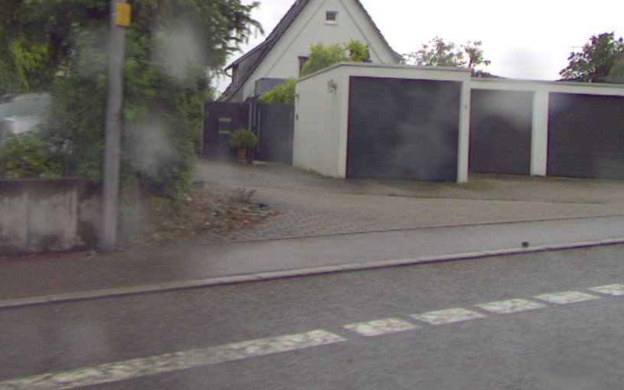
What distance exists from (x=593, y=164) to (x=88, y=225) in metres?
17.8

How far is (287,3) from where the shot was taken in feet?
137

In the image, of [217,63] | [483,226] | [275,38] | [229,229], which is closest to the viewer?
[229,229]

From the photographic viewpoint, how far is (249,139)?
23.2 m

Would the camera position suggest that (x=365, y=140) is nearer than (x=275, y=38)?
Yes

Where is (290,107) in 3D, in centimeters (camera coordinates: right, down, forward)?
(-70, -259, 2336)

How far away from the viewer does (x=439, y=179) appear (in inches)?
662

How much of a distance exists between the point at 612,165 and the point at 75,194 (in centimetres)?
1826

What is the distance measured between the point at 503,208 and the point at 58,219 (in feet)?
22.3

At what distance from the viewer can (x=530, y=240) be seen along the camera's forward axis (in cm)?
900

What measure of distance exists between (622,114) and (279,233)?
647 inches

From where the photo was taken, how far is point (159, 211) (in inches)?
331

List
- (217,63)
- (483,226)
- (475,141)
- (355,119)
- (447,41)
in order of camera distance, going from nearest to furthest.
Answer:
(483,226) → (217,63) → (355,119) → (475,141) → (447,41)

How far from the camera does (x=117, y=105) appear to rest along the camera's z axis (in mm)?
7050

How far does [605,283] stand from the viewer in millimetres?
7244

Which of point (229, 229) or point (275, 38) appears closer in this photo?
point (229, 229)

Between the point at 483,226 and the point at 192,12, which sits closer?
the point at 192,12

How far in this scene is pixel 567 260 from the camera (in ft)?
26.9

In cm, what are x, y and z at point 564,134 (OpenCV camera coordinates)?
(651, -160, 2177)

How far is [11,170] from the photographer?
267 inches

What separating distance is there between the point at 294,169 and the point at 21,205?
39.0 ft

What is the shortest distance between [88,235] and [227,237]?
1516 millimetres

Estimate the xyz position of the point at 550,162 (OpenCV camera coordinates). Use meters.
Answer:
(6.17, -0.92, 21.85)
